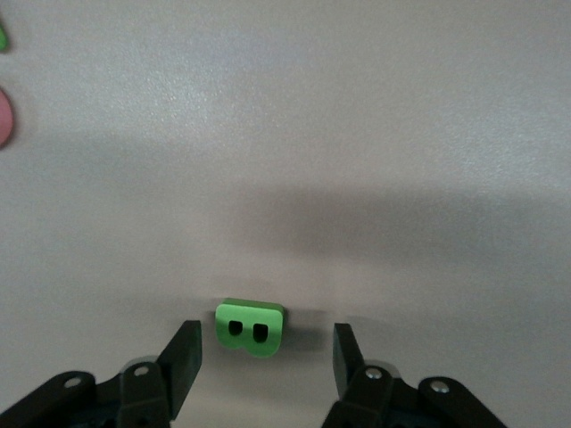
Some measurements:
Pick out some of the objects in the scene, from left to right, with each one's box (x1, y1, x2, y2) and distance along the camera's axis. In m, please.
1. pink plastic piece: [0, 90, 13, 148], 0.151 m
2. green plastic piece: [215, 299, 284, 358], 0.163 m

